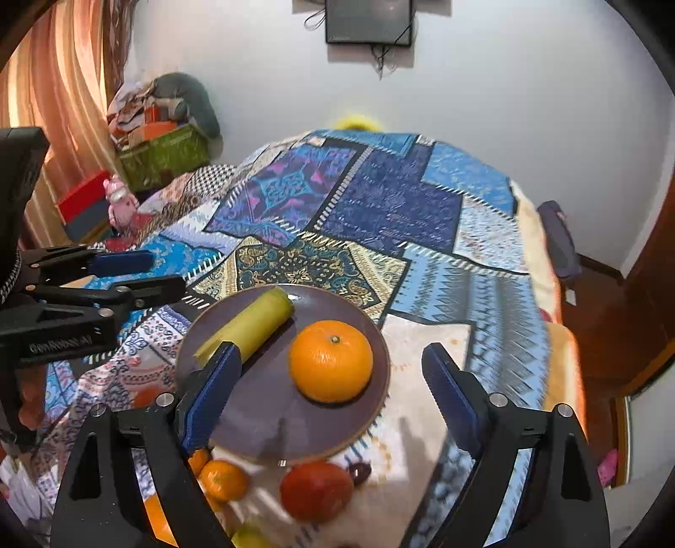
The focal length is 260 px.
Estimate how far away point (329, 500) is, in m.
0.116
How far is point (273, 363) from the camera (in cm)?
23.0
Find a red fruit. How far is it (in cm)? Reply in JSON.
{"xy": [317, 491], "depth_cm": 11.9}
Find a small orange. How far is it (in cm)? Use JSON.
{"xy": [223, 481], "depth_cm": 13.1}
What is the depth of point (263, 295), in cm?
25.2
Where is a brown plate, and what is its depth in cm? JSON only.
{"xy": [262, 421], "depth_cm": 18.5}
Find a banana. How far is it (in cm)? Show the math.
Position in the image: (252, 324)
Endpoints: (232, 317), (259, 348)
Size in the image = √((259 − 232)² + (348 − 317)²) = 41 px
Actual size ≈ 3.7 cm
Depth = focal length × actual size / size in the image = 260 × 3.7 / 41 = 23.5 cm
